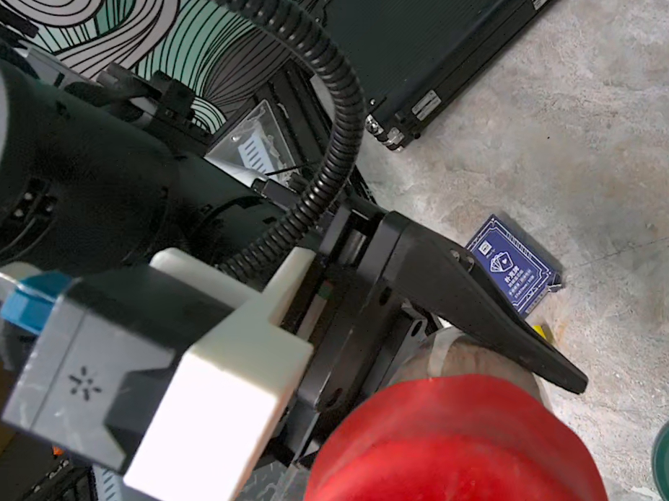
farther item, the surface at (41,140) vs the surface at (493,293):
The surface at (493,293)
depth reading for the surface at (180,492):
106 mm
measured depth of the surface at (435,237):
166 mm
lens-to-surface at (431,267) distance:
163 mm
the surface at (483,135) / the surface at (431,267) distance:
399 mm
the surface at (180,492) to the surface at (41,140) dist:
107 mm
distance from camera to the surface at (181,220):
206 mm
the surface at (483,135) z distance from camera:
518 mm
